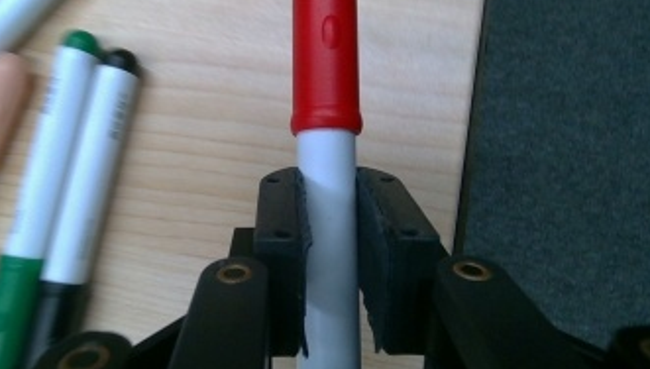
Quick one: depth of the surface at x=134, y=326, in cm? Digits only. 15.6
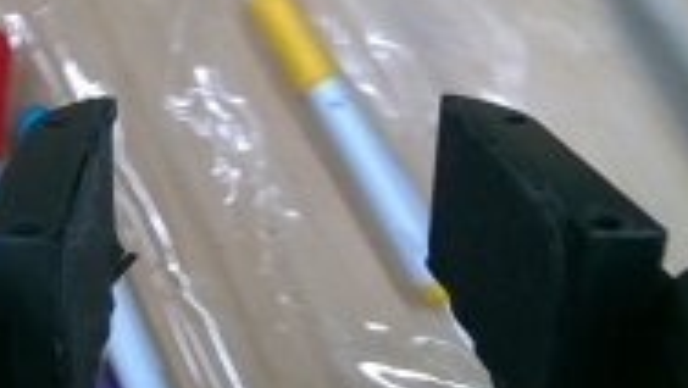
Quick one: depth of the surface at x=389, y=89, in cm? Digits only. 31.3
